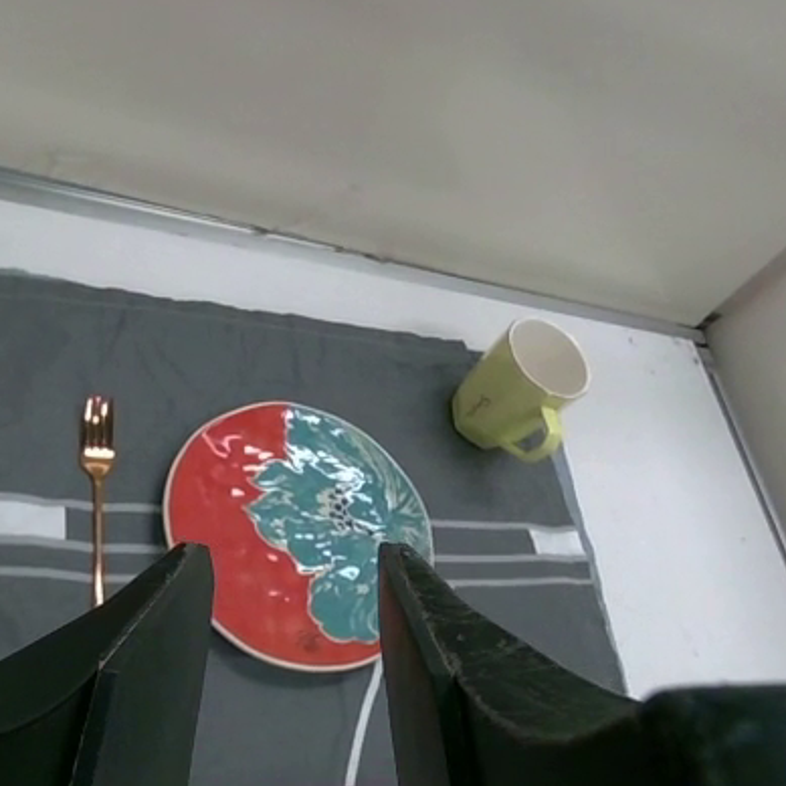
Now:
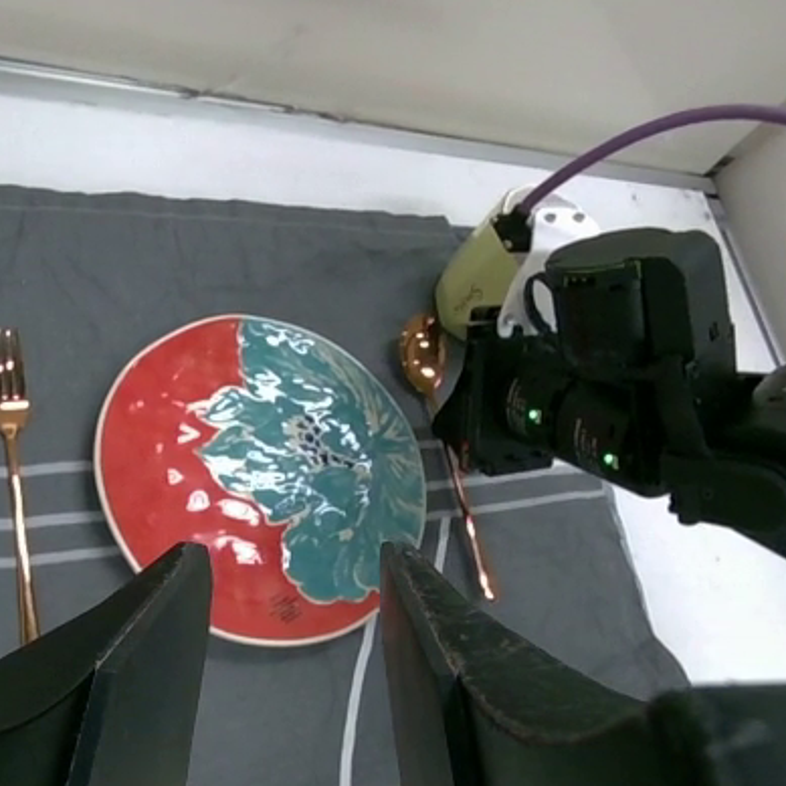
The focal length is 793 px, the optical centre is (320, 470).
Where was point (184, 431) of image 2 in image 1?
[236, 490]
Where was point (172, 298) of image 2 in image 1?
[235, 385]
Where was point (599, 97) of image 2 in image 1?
[600, 256]
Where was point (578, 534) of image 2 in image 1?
[567, 614]
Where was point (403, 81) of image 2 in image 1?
[434, 233]
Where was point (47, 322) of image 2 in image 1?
[135, 395]
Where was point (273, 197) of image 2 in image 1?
[322, 315]
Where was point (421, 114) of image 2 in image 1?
[449, 260]
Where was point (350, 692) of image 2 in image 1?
[357, 721]
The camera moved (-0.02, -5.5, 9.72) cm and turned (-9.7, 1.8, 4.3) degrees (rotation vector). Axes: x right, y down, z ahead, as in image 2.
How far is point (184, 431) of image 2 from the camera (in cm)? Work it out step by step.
Match in image 1: (236, 490)
Lens distortion: small
Corrected for the turn = (236, 490) rotated by (9.7, -1.8, -4.3) degrees = (206, 362)
Disparity in y = 362 - 431 = -69 px
Pixels from centre = 362 - 470 = -108 px
Depth = (focal length * move down - pixels from centre * move ahead) / disparity = (793 * (-5.5) - (-108) * 9.72) / (-69) = (-4361.5 - (-1049.76)) / (-69) = -3311.74 / (-69) = 48.0 cm
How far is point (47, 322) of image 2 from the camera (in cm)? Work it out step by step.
Match in image 1: (135, 395)
Lens distortion: small
Corrected for the turn = (135, 395) rotated by (9.7, -1.8, -4.3) degrees = (92, 271)
Disparity in y = 271 - 322 = -51 px
Pixels from centre = 271 - 470 = -199 px
Depth = (focal length * move down - pixels from centre * move ahead) / disparity = (793 * (-5.5) - (-199) * 9.72) / (-51) = (-4361.5 - (-1934.28)) / (-51) = -2427.22 / (-51) = 47.6 cm
